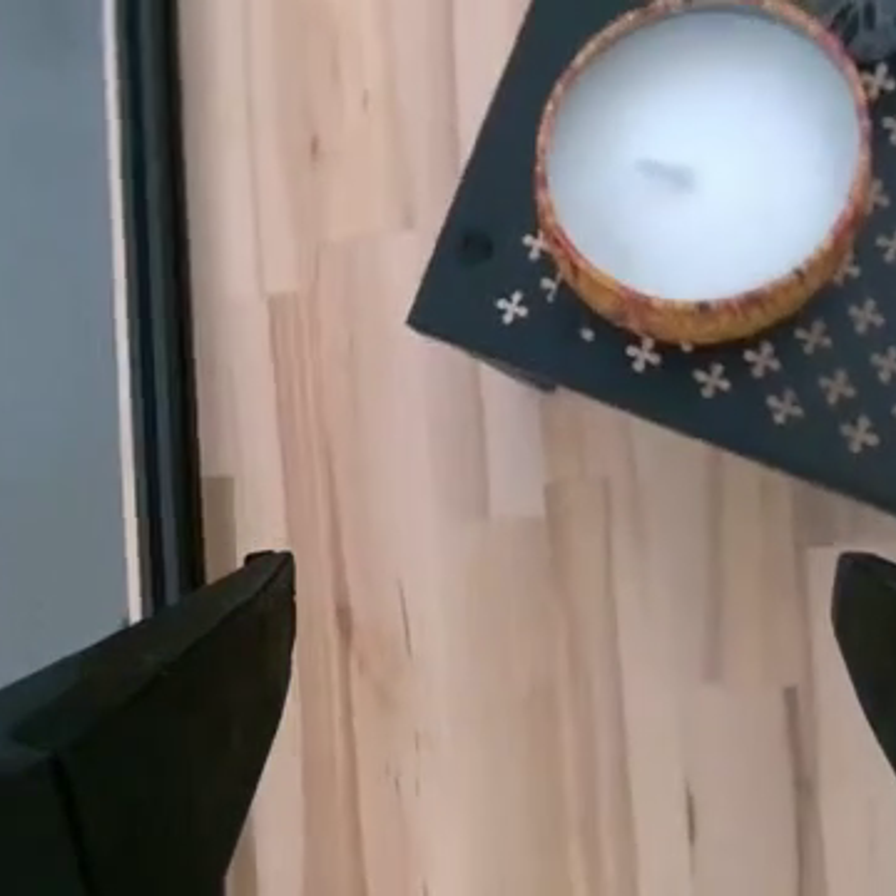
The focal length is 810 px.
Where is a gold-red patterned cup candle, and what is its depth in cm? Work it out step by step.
Location: (703, 163)
Edges: (536, 171), (869, 171)
Size in pixels = 869 - 536 = 333 px
True size ~ 5.9 cm
Depth = focal length * true size / size in pixels = 810 * 5.9 / 333 = 14.4 cm
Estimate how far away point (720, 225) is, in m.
0.143
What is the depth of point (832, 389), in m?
0.169
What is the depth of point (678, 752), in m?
0.307
